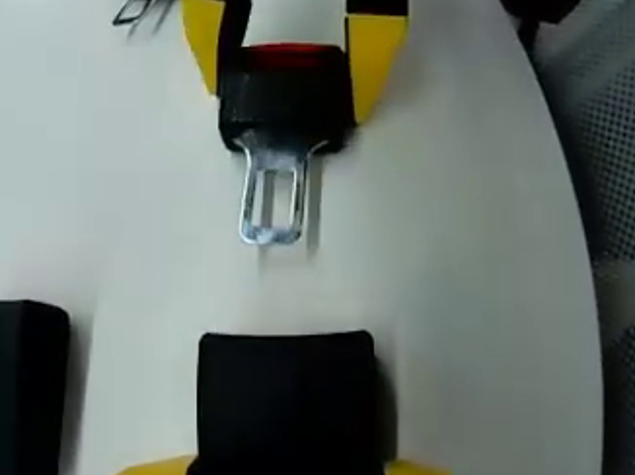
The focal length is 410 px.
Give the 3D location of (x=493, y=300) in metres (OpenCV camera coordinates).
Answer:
(0.062, 0.021, 0.134)

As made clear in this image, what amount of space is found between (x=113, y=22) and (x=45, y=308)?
0.551ft

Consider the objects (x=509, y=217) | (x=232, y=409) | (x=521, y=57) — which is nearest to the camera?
(x=232, y=409)

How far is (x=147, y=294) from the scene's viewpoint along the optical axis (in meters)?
0.138

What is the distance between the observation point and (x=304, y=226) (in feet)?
0.479

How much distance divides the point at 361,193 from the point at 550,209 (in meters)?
0.077

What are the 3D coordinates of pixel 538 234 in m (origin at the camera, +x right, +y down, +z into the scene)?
(0.085, -0.002, 0.142)

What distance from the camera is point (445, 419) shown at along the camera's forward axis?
12.0cm

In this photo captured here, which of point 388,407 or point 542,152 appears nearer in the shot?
point 388,407

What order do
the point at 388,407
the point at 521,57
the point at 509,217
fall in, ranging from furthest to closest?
the point at 521,57, the point at 509,217, the point at 388,407

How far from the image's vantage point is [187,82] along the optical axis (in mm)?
175

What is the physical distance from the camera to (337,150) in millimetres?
157

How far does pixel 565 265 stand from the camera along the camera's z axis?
0.451 feet

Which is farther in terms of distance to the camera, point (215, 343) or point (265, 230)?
point (265, 230)

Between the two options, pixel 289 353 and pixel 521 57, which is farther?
pixel 521 57

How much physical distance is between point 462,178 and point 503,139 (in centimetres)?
3.0

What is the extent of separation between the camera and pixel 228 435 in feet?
0.321

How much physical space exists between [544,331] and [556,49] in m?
0.149

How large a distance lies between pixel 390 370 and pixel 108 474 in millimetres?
105

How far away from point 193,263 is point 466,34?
0.561 ft

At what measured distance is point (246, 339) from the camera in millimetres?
108

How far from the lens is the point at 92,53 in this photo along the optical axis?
0.190 metres

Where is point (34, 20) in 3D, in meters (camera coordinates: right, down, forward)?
(-0.198, -0.162, 0.215)
